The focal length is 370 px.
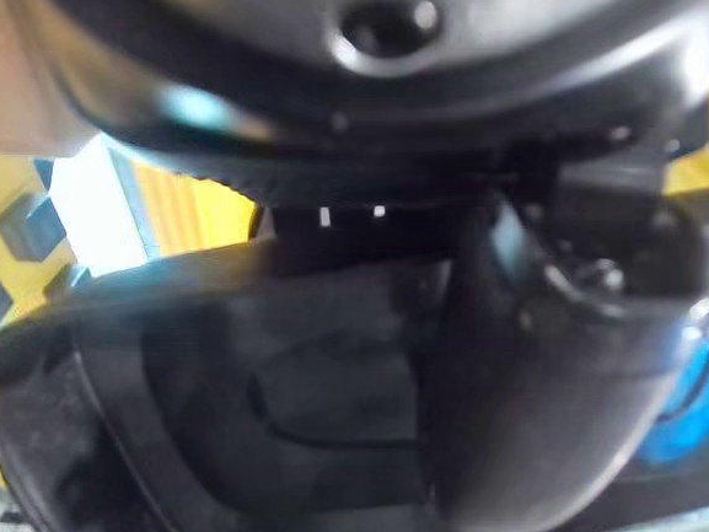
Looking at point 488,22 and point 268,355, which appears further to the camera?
point 268,355

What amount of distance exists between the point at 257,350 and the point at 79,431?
5.5 cm

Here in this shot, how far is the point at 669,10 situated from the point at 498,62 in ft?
0.060

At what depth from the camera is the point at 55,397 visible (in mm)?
100

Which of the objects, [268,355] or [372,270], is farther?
[268,355]

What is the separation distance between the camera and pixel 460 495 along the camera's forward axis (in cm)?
6.7

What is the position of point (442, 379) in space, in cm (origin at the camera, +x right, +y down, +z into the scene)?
(1.7, 2.1, 6.8)

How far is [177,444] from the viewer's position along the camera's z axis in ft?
0.390

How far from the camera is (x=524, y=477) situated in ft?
0.188

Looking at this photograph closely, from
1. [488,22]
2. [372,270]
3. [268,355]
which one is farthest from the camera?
[268,355]

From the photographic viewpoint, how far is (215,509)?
0.123 metres

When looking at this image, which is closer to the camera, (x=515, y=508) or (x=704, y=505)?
(x=515, y=508)

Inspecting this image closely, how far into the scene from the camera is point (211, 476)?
0.121 meters

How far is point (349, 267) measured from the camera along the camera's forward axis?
8.3 centimetres

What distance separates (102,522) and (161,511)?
0.054 feet

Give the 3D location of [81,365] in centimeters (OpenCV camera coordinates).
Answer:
(-7.6, 2.8, 10.6)

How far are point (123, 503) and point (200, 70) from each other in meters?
0.130

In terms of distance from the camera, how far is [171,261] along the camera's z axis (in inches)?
3.86

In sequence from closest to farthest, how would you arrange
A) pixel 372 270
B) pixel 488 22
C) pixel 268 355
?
pixel 488 22, pixel 372 270, pixel 268 355

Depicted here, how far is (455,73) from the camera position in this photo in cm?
4.8

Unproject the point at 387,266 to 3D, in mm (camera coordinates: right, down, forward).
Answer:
(7, 0, 83)

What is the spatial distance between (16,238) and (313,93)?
1094mm
